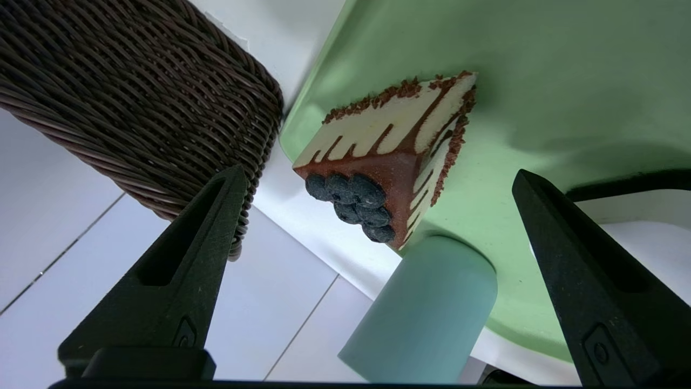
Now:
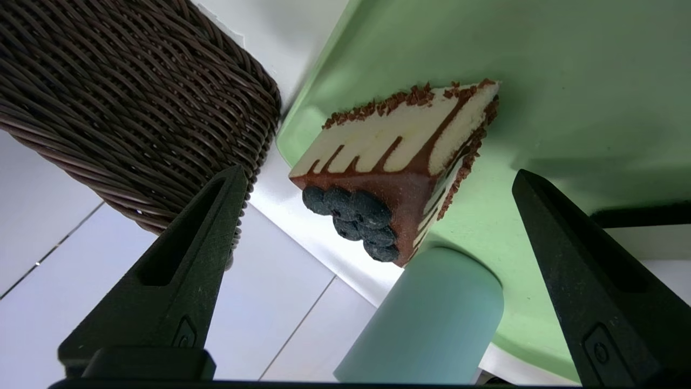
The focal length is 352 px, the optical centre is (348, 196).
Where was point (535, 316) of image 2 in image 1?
[528, 299]
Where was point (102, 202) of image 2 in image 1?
[108, 207]
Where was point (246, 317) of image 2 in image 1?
[251, 319]
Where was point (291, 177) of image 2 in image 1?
[295, 168]
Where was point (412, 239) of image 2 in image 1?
[405, 218]
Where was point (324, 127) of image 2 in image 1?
[324, 122]
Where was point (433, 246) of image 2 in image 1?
[429, 235]
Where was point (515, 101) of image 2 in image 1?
[494, 89]
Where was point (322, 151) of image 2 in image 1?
[322, 143]
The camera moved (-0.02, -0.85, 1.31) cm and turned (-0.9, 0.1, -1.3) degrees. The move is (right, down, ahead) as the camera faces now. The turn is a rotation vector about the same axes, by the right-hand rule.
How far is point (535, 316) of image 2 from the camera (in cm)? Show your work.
Match in image 1: (528, 299)
Lens distortion: small
Without the rotation = (528, 299) rotated by (0.9, -0.1, 1.3) degrees = (524, 297)
Parallax in y = 297 - 316 = -19 px
Pixels from centre = 297 - 196 = 101 px
Depth = (focal length · move down - pixels from centre · move ahead) / parallax = (352 · (-0.85) - 101 · 1.31) / (-19) = (-299.2 - 132.31) / (-19) = -431.51 / (-19) = 22.7 cm
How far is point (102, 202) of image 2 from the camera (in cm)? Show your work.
Match in image 1: (108, 207)
Lens distortion: small
Without the rotation = (108, 207) rotated by (0.9, -0.1, 1.3) degrees = (107, 196)
Parallax in y = 196 - 202 = -6 px, too small to triangulate
Estimated depth ≈ 58.1 cm
